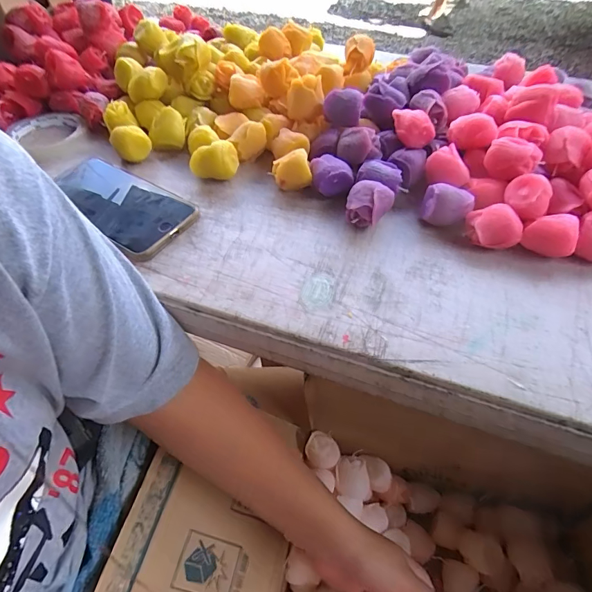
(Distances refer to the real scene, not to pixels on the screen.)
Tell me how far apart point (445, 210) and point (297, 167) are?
0.473 ft

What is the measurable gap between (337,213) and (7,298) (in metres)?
0.275

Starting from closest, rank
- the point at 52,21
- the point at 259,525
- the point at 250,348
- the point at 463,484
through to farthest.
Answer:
the point at 250,348 < the point at 259,525 < the point at 463,484 < the point at 52,21

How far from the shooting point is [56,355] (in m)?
0.241

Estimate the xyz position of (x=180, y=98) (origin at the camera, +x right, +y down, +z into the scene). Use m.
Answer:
(-0.140, -0.239, 0.479)

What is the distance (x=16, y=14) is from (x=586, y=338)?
73.4 cm

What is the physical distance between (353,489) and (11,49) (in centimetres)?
69.6

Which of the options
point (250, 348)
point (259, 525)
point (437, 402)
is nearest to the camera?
point (437, 402)

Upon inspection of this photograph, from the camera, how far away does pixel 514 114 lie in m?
0.405

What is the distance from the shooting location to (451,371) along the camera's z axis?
0.920 ft

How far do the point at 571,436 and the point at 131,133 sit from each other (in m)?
0.474

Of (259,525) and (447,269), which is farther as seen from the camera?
(259,525)

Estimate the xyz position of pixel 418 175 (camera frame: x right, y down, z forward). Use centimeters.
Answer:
(12.1, -12.0, 39.1)

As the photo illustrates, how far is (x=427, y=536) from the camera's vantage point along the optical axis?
464mm

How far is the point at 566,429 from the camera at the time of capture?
10.34 inches

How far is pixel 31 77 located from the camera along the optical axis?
1.572 feet

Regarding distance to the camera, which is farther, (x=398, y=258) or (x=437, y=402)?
(x=398, y=258)

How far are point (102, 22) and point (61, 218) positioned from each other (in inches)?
17.20

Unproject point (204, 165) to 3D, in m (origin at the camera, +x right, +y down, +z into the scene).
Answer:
(-0.094, -0.134, 0.405)

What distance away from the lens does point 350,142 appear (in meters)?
0.390

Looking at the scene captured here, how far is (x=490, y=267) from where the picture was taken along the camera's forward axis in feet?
1.117

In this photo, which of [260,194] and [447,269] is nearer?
[447,269]

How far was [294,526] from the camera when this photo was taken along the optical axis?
0.329 meters
